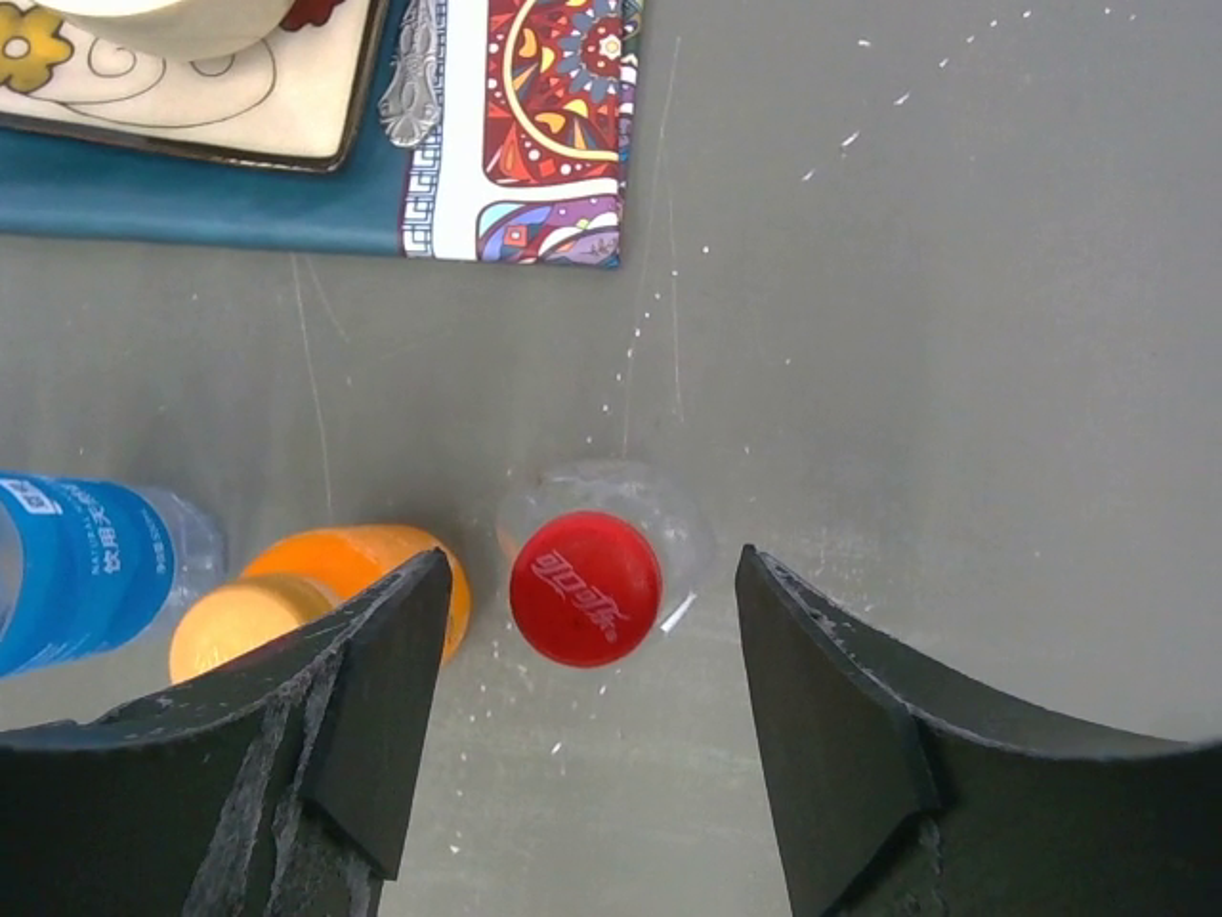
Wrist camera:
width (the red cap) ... 2.9 centimetres.
